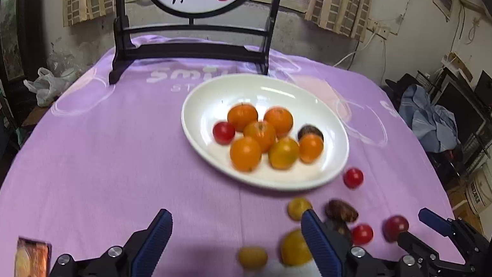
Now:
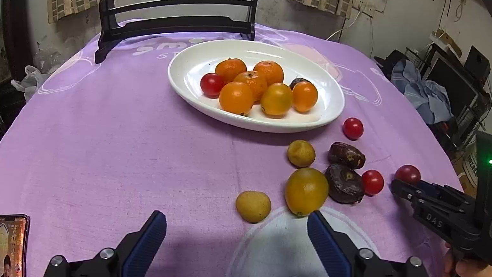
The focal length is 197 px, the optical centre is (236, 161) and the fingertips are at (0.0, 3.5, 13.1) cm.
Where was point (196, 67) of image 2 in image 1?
[208, 106]
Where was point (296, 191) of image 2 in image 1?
[291, 248]
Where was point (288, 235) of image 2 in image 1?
out of view
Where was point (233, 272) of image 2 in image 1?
out of view
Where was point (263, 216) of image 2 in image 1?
[260, 266]
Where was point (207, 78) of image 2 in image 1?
[219, 126]
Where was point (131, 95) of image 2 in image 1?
[145, 132]
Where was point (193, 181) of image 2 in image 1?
[203, 231]
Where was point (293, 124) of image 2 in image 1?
[296, 184]
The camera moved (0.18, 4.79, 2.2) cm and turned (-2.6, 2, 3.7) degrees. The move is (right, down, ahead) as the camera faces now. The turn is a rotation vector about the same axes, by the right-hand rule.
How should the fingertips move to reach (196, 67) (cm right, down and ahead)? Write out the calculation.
In image 1: (208, 106)
Lens distortion: too large to triangulate
Depth by eye ≈ 28.2 cm
Right of the camera ≈ -6.3 cm
Down from the camera ≈ -14.7 cm
Offset = (right, down, depth) − fingertips = (-6.3, -14.7, 28.2) − (0.0, 3.5, 13.1) = (-6.3, -18.2, 15.1) cm
If I closed now, would that point be between the fingertips? no
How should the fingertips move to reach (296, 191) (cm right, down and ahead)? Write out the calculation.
In image 1: (291, 248)
Lens distortion: too large to triangulate
Depth by eye ≈ 14.9 cm
Right of the camera ≈ 4.8 cm
Down from the camera ≈ 2.4 cm
Offset = (right, down, depth) − fingertips = (4.8, 2.4, 14.9) − (0.0, 3.5, 13.1) = (4.8, -1.1, 1.8) cm
If I closed now, would that point be between the fingertips? no
